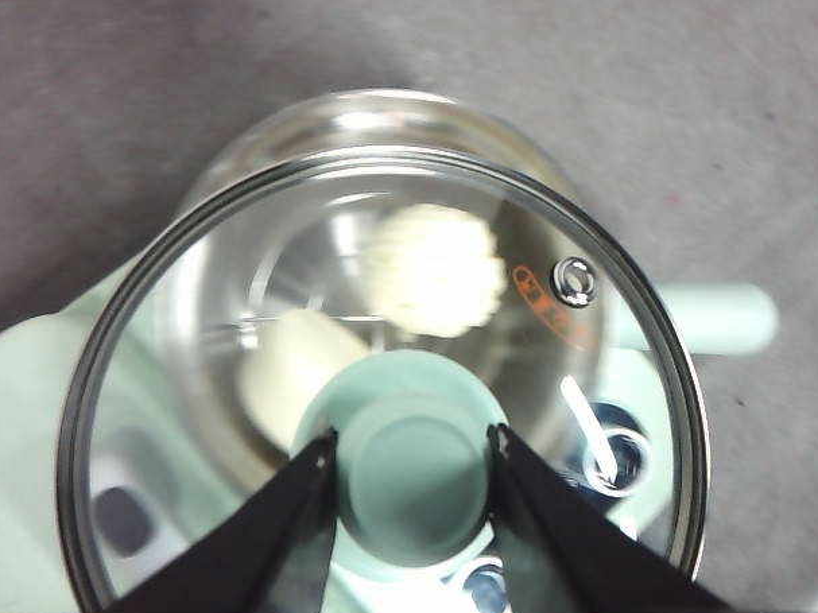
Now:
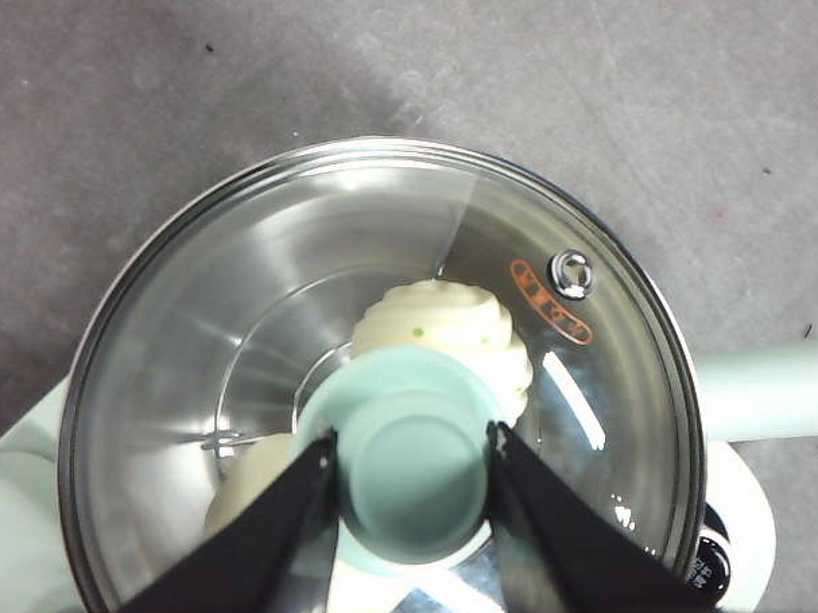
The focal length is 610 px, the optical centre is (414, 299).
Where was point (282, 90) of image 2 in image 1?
[320, 55]
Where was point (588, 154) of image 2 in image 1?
[571, 137]
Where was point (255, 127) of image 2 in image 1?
[295, 83]
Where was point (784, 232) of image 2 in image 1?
[728, 220]
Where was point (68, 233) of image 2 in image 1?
[129, 154]
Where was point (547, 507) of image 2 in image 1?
on the gripper
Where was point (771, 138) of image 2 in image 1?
[724, 140]
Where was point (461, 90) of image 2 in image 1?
[471, 72]
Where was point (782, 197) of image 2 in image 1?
[728, 190]
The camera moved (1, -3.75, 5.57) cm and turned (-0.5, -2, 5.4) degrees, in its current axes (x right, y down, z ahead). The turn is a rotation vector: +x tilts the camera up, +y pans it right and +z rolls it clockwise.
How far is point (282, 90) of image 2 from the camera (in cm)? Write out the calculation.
Same point in image 1: (320, 55)
Lens distortion: small
Without the rotation = (320, 55) rotated by (0.5, 2, -5.4) degrees = (319, 59)
Shift in x = 319 - 282 = 37 px
Pixels from centre = 319 - 414 = -95 px
Depth = (focal length · move right - pixels from centre · move ahead) / shift = (610 · 1 - (-95) · 5.57) / 37 = (610 - (-529.15)) / 37 = 1139.15 / 37 = 30.8 cm
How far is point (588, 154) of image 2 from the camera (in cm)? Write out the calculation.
Same point in image 1: (571, 137)
Lens distortion: small
Without the rotation = (571, 137) rotated by (0.5, 2, -5.4) degrees = (578, 115)
Shift in y = 115 - 154 = -39 px
Pixels from centre = 115 - 299 = -184 px
Depth = (focal length · move down - pixels from centre · move ahead) / shift = (610 · (-3.75) - (-184) · 5.57) / (-39) = (-2287.5 - (-1024.88)) / (-39) = -1262.62 / (-39) = 32.4 cm
